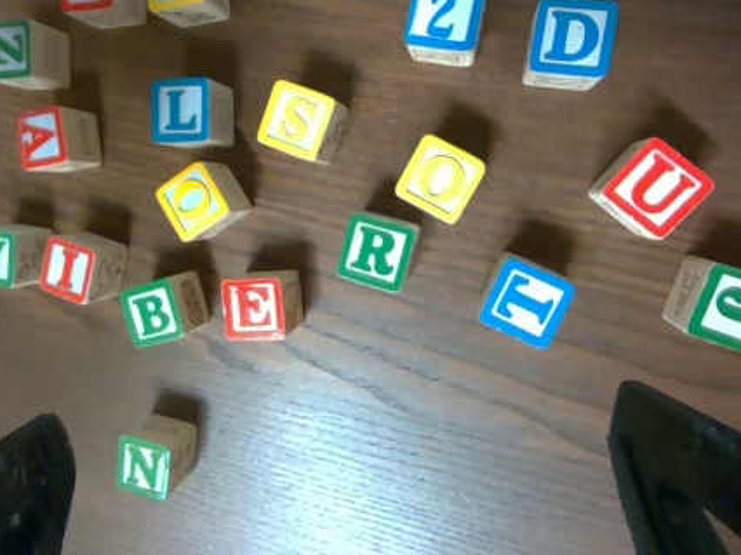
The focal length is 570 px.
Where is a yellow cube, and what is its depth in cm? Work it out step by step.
Position in the image: (444, 171)
Edges: (409, 161), (471, 196)
Size in the image = √((471 - 409)² + (196 - 161)²) = 71 px
Real size ≈ 3.0 cm
Distance = focal length · real size / size in the image = 570 · 3.0 / 71 = 24.1 cm
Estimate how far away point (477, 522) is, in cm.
27.8
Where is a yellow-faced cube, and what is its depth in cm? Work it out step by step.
Position in the image: (200, 197)
Edges: (170, 220), (235, 179)
Size in the image = √((235 - 170)² + (220 - 179)²) = 77 px
Real size ≈ 3.8 cm
Distance = focal length · real size / size in the image = 570 · 3.8 / 77 = 28.1 cm
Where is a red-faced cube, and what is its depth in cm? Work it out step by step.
Position in the image: (653, 187)
Edges: (618, 159), (684, 218)
Size in the image = √((684 - 618)² + (218 - 159)²) = 89 px
Real size ≈ 3.4 cm
Distance = focal length · real size / size in the image = 570 · 3.4 / 89 = 21.8 cm
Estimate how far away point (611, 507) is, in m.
0.262
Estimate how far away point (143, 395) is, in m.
0.322
